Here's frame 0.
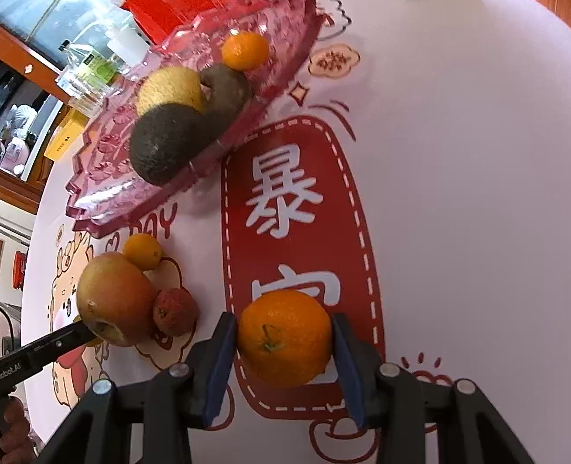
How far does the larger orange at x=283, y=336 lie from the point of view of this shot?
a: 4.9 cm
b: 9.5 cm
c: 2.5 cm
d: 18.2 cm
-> b: 9.5 cm
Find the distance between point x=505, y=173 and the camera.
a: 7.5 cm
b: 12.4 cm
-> b: 12.4 cm
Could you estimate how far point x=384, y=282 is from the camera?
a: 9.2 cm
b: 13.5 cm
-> b: 13.5 cm
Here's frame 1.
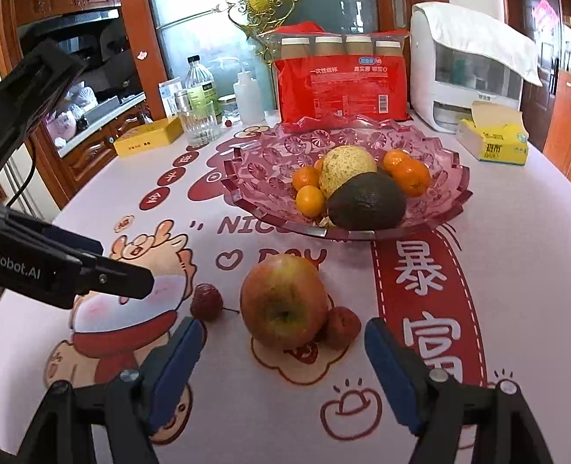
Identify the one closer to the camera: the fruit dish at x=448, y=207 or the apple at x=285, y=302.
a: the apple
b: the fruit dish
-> a: the apple
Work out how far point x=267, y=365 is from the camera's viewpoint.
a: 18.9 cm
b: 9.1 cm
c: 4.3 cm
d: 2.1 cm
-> a: 18.9 cm
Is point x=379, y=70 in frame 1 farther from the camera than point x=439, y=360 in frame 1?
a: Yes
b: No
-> a: Yes
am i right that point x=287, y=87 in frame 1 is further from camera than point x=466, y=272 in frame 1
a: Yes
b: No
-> a: Yes
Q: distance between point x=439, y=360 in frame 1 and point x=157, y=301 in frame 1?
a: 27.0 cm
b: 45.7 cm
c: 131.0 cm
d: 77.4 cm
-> a: 27.0 cm
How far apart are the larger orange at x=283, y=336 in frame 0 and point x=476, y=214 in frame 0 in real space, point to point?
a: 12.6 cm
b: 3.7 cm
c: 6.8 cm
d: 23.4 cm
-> a: 12.6 cm
